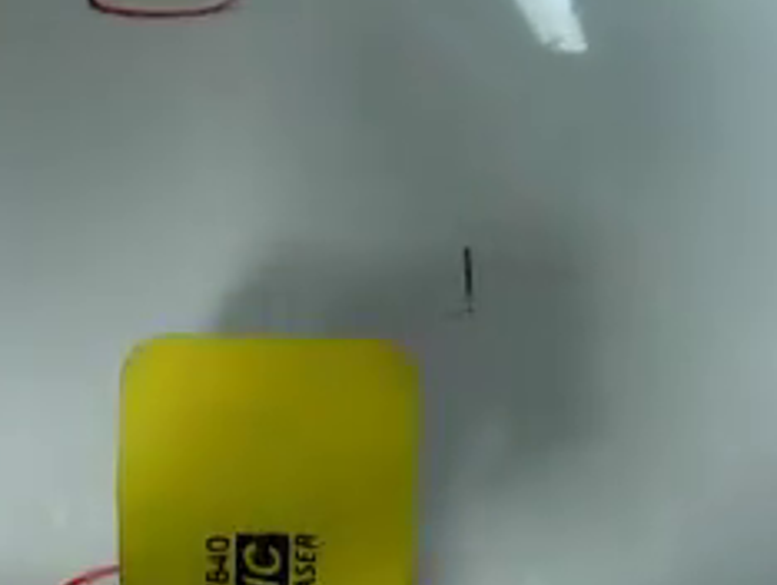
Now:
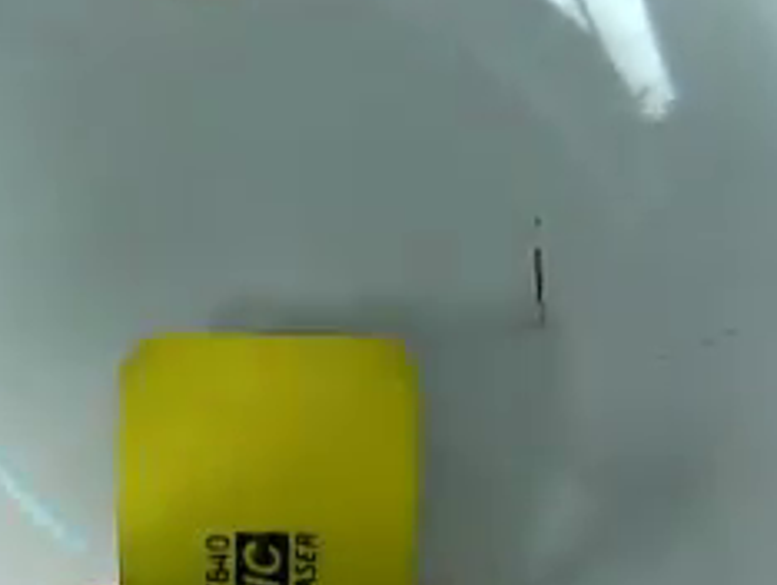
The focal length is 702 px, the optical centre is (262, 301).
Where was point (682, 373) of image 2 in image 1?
[594, 350]
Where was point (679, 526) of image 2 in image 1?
[592, 476]
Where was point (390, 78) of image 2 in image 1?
[345, 100]
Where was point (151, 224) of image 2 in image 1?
[144, 238]
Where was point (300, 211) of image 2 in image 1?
[271, 223]
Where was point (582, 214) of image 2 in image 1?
[510, 217]
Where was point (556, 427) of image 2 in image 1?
[487, 397]
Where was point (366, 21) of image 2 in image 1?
[325, 46]
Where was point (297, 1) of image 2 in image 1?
[262, 28]
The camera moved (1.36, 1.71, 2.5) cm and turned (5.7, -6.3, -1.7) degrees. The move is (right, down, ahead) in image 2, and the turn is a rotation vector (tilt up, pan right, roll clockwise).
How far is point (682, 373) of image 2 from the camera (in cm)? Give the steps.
Same point in image 1: (594, 350)
Lens distortion: too large to triangulate
Estimated depth ≈ 14.2 cm
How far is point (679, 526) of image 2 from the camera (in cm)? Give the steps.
Same point in image 1: (592, 476)
Lens distortion: too large to triangulate
Estimated depth ≈ 13.4 cm
